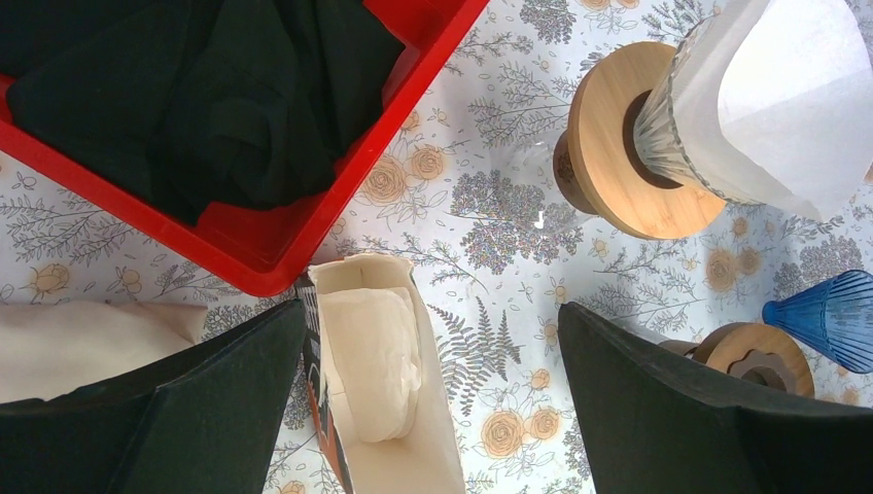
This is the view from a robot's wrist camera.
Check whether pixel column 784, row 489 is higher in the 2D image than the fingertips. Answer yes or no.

No.

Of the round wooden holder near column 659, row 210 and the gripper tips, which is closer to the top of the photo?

The round wooden holder near column 659, row 210 is nearer the top of the photo than the gripper tips.

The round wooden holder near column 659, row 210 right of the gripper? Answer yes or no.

Yes

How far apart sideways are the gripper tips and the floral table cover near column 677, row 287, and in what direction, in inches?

9.6 in right, approximately.

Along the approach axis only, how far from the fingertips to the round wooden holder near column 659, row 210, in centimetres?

10.4 cm forward.

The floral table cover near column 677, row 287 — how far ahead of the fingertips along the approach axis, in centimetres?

17.6 cm in the pointing direction.

